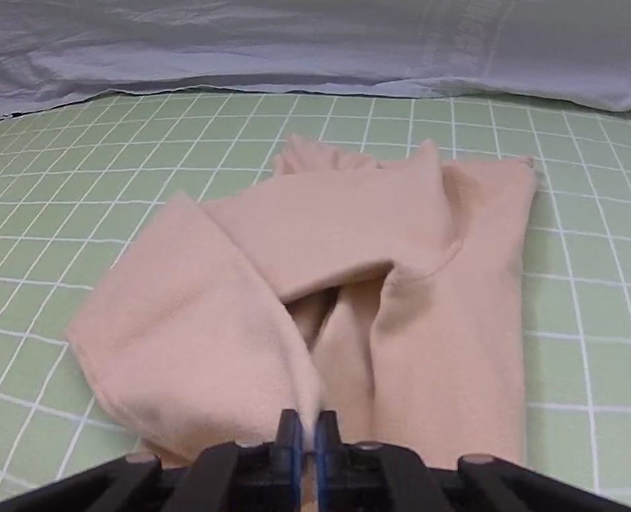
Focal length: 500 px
Does the point at (597, 315) lie farther from the camera than the point at (97, 173)? (yes/no) No.
Does the point at (417, 349) lie farther from the camera than the point at (562, 176)? (yes/no) No.
Does the point at (594, 100) lie farther from the camera than the point at (571, 231)? (yes/no) Yes.
what depth is the point at (36, 306) at
Use centimetres. Tell me briefly. From where the picture was taken, the point at (36, 306) is about 31.2 cm away.
